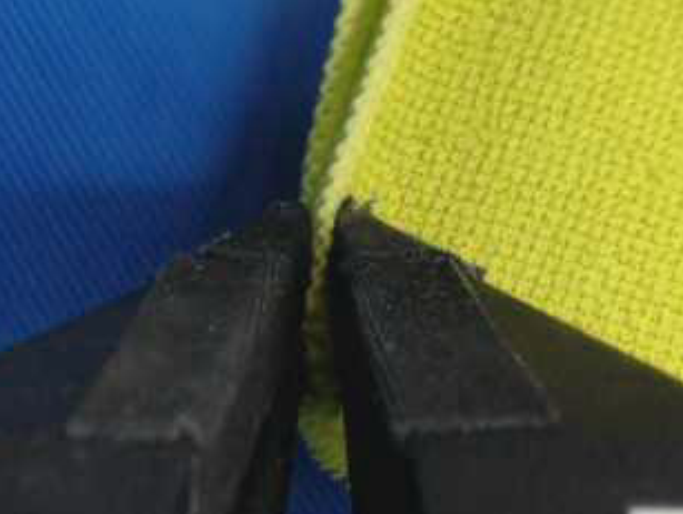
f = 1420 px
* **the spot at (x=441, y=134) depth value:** 16.0 centimetres
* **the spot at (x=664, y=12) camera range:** 16.4 centimetres
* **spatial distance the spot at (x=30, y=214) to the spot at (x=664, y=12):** 7.7 centimetres
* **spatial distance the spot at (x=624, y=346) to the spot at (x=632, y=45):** 3.4 centimetres
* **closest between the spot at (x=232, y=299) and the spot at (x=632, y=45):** the spot at (x=232, y=299)
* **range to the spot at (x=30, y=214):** 16.2 centimetres
